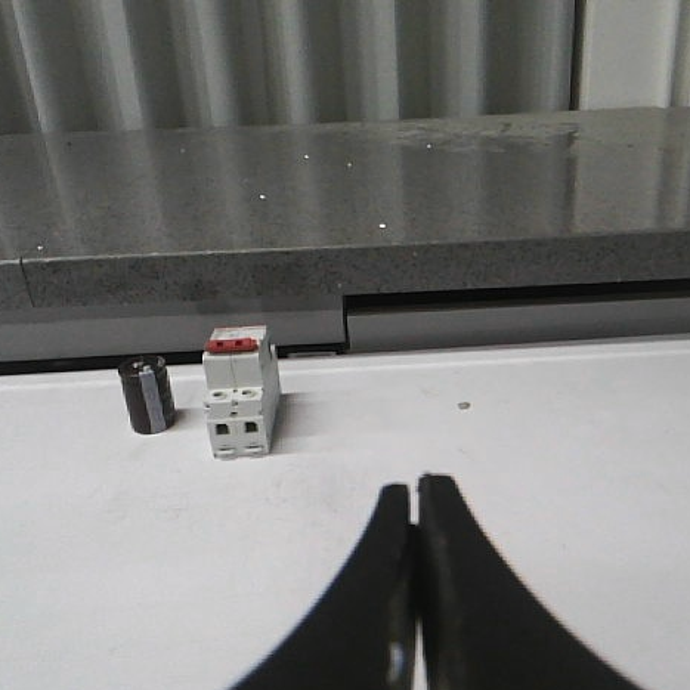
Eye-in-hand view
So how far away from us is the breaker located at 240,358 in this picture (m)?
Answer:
Somewhere near 0.450 m.
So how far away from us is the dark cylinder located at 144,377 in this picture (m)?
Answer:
Somewhere near 0.477 m.
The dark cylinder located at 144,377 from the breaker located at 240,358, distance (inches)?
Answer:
Roughly 2.9 in in a straight line.
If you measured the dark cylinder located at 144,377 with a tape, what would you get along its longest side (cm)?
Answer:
Roughly 5.2 cm.
